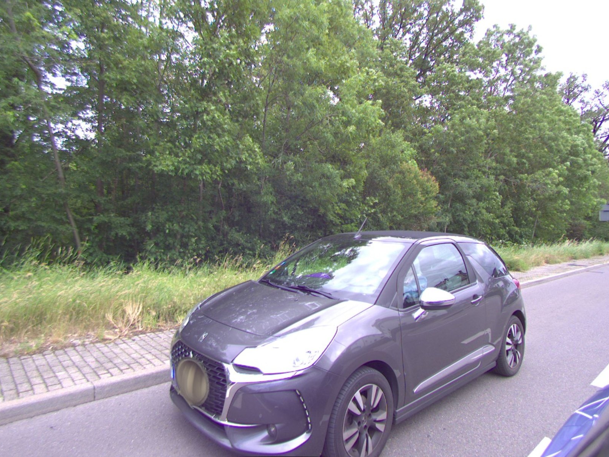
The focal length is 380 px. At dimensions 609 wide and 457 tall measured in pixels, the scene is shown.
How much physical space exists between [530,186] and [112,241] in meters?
24.5

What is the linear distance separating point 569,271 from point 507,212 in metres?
11.0

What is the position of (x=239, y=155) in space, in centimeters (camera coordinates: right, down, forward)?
(-188, -201, 1078)

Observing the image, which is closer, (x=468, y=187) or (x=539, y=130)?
(x=468, y=187)

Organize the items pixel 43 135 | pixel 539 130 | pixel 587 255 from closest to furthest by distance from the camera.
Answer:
pixel 43 135, pixel 587 255, pixel 539 130

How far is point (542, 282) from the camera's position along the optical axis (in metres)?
11.3

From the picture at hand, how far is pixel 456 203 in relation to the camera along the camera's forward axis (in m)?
22.4

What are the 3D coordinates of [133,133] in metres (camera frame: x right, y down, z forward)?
(-5.70, -3.02, 12.22)

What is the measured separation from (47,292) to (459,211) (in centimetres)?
2111

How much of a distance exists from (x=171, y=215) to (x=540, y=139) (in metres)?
27.1

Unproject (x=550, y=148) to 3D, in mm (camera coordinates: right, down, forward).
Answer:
(14633, -4600, 23311)

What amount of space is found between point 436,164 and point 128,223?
63.2 feet

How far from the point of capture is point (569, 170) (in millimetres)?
26003

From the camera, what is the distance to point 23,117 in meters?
8.42

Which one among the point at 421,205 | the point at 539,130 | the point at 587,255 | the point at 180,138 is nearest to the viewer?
the point at 180,138

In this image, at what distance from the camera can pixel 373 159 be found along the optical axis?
16863mm

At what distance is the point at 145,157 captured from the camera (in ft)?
32.4

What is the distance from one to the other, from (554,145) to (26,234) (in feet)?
90.6

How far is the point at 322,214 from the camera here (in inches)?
582

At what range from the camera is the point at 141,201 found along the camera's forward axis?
39.5 feet

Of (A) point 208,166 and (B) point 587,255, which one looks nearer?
(A) point 208,166

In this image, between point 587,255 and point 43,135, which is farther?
point 587,255

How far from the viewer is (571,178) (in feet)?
89.0
